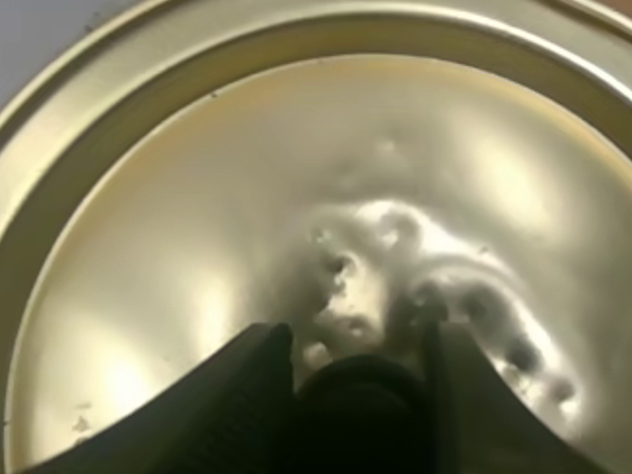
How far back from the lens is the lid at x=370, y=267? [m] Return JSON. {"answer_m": 0.14}
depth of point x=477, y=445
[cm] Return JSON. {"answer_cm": 8}
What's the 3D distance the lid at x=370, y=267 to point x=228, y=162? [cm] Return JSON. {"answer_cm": 3}
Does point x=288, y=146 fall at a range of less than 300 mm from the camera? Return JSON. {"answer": true}
